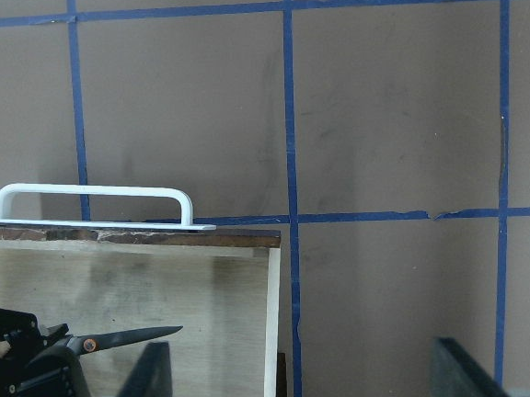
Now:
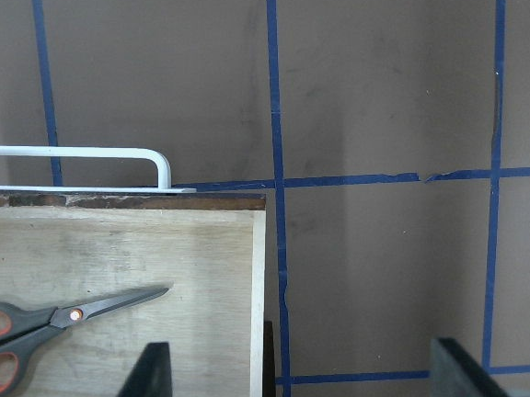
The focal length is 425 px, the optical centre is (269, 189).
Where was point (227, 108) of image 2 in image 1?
[245, 148]
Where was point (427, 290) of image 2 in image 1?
[438, 326]
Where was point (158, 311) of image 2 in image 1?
[177, 340]
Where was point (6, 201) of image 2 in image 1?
[44, 235]
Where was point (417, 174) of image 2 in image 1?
[426, 212]
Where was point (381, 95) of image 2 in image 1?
[391, 136]
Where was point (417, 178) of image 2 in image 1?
[426, 216]
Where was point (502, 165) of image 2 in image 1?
[510, 205]
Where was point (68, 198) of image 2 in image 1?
[99, 233]
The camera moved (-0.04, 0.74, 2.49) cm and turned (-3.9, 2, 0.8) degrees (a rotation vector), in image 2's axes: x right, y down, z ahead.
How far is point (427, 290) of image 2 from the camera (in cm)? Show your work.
In image 1: (438, 326)
Lens distortion: small
Corrected for the turn = (438, 326) rotated by (3.9, -2, -0.8) degrees = (420, 291)
Parallax in x = 420 − 427 = -7 px, too small to triangulate
Estimated depth ≈ 49.2 cm
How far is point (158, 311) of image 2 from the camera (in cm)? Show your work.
In image 1: (177, 340)
Lens distortion: small
Corrected for the turn = (177, 340) rotated by (3.9, -2, -0.8) degrees = (165, 311)
Parallax in x = 165 − 158 = 7 px, too small to triangulate
Estimated depth ≈ 35.8 cm
